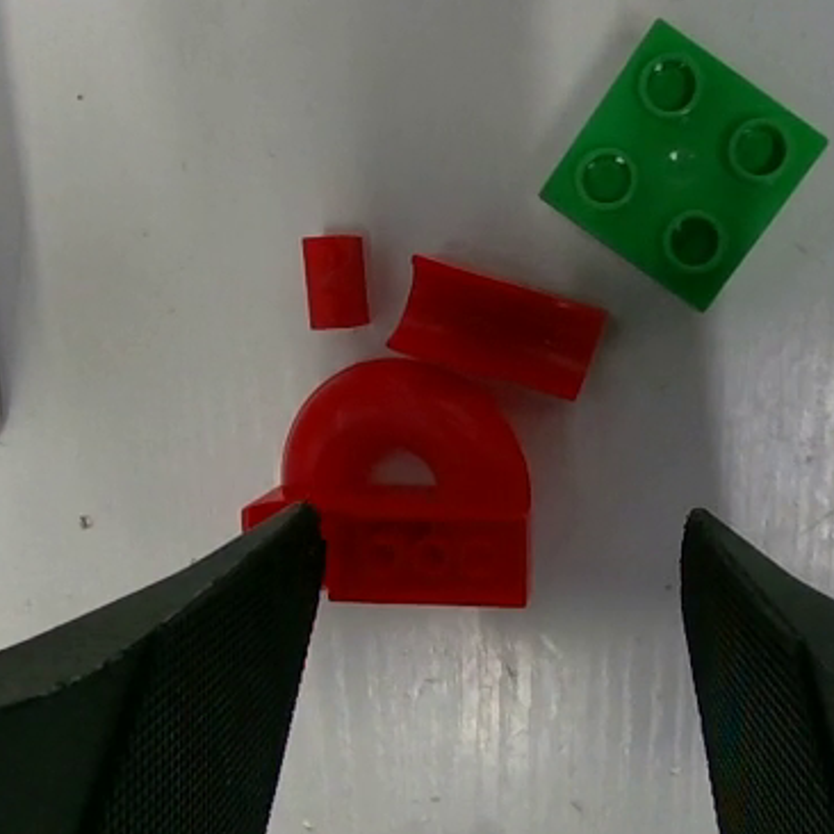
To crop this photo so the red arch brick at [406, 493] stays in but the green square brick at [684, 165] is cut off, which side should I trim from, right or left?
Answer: Right.
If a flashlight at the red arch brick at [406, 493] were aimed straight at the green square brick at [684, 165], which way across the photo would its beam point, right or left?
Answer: Right.
